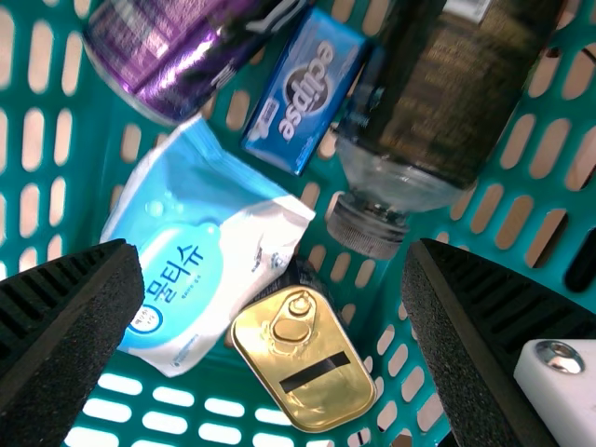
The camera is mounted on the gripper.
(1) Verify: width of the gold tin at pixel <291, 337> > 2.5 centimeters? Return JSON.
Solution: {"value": true}
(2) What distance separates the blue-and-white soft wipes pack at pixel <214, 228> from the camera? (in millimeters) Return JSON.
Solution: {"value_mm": 178}
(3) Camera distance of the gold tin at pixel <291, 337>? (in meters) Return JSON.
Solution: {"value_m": 0.199}
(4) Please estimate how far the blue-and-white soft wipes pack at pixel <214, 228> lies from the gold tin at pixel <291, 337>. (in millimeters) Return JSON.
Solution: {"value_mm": 74}
